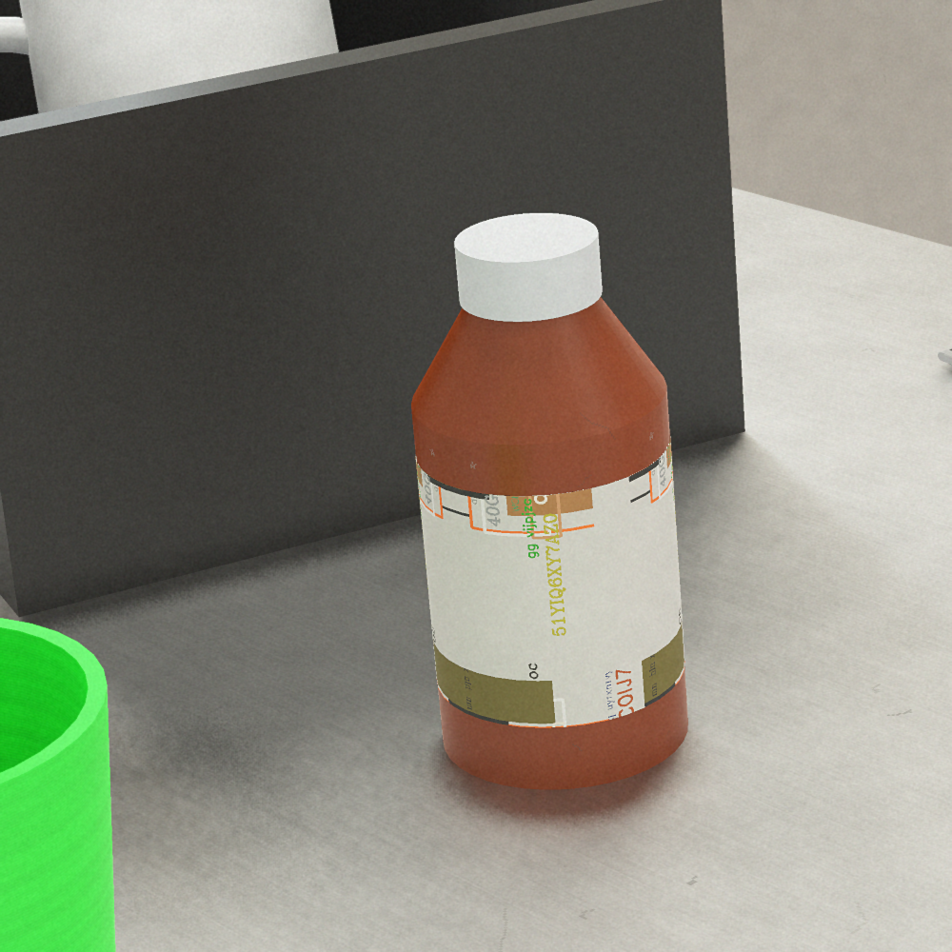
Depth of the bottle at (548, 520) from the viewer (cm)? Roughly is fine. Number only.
74
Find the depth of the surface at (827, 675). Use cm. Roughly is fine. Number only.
80
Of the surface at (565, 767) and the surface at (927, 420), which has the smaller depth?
surface at (565, 767)
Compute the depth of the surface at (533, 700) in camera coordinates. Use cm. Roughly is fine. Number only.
75
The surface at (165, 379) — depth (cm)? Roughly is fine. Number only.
86
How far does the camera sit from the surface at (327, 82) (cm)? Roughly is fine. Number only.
85
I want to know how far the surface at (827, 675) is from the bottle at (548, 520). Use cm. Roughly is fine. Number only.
10
